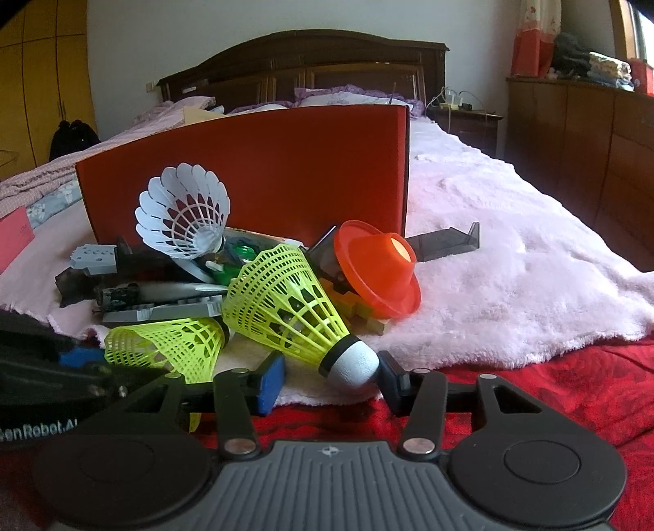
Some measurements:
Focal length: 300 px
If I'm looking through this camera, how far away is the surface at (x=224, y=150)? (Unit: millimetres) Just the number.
210

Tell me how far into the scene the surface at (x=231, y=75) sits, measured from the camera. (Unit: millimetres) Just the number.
1725

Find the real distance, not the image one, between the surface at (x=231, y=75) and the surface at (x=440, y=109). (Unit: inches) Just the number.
56.9

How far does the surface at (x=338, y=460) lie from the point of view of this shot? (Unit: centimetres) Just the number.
5.2

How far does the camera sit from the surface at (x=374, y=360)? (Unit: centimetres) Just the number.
12.8

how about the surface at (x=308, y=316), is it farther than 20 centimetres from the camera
no

